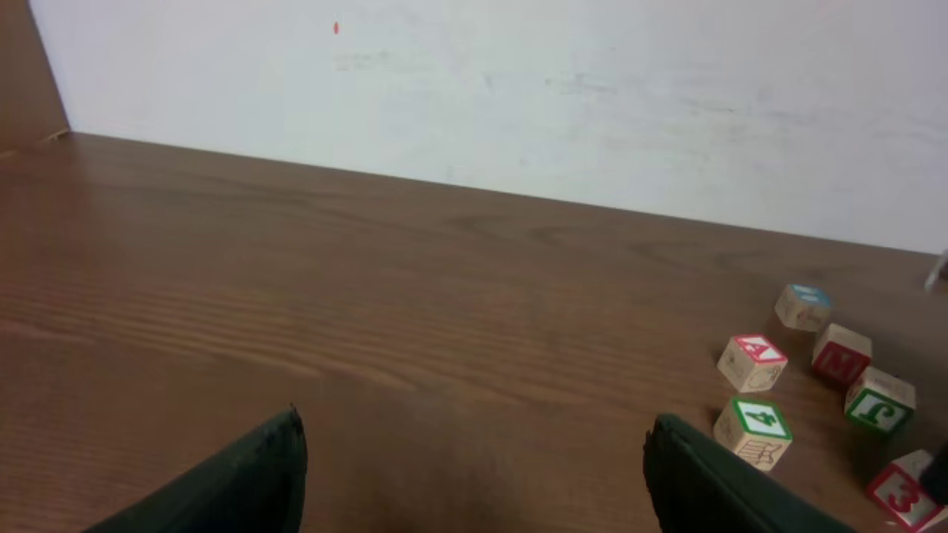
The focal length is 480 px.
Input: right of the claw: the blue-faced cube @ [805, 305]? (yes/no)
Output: Yes.
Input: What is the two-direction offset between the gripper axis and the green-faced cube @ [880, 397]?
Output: Right 27.9 cm, down 15.4 cm.
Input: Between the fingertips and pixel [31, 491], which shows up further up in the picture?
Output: The fingertips.
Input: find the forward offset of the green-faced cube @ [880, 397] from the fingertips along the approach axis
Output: Around 18.6 cm.
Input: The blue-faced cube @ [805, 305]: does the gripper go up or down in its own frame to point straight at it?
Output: Down.
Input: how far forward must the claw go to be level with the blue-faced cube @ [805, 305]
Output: Around 29.2 cm.
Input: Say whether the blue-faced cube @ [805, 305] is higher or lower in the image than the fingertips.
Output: Higher.
